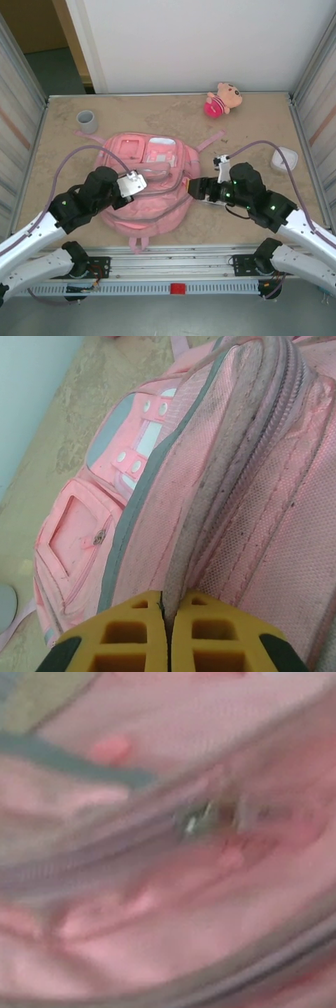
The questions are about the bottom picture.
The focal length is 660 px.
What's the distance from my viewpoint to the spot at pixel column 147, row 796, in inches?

about 7.1 inches

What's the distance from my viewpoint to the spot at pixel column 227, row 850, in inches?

about 7.4 inches

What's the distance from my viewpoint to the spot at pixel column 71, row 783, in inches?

about 7.8 inches

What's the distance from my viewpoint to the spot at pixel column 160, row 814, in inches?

about 7.1 inches

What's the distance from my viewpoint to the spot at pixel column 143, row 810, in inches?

about 7.1 inches

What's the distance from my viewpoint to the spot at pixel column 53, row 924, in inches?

about 7.9 inches

